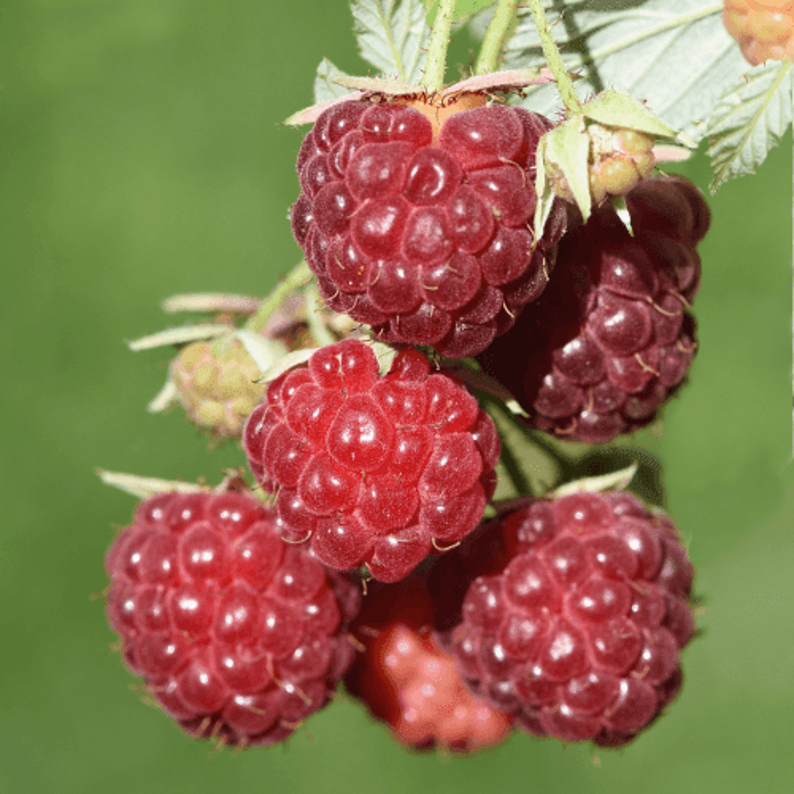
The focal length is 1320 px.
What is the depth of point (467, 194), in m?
0.089
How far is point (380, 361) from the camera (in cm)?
9.8
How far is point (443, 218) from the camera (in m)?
0.089
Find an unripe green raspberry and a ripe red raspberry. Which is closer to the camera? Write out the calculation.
Unripe green raspberry: at (219, 383), depth ≈ 12.1 cm
Ripe red raspberry: at (424, 221), depth ≈ 8.9 cm
Compare the depths: 8.9 < 12.1
Closer: ripe red raspberry
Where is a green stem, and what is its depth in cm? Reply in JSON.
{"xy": [280, 296], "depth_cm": 11.9}
